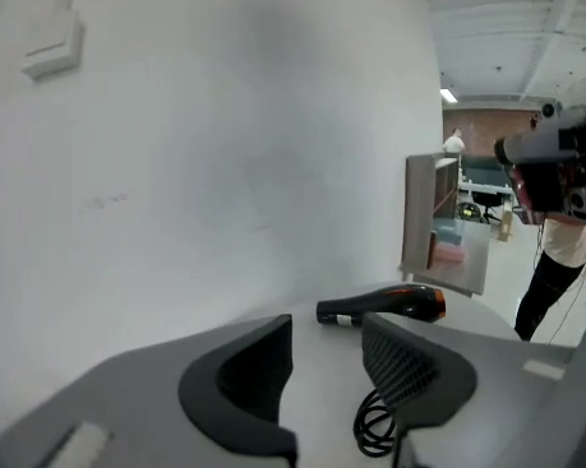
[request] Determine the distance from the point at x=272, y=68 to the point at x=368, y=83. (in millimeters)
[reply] ~396 millimeters.
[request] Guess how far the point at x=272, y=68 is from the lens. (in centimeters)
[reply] ~34.4 centimeters.
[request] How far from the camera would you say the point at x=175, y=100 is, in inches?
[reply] ~10.6 inches.
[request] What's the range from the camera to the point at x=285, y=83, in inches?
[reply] ~14.7 inches.
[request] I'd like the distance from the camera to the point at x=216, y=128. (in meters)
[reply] ~0.325 meters.
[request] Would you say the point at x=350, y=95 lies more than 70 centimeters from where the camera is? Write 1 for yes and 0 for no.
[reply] 0
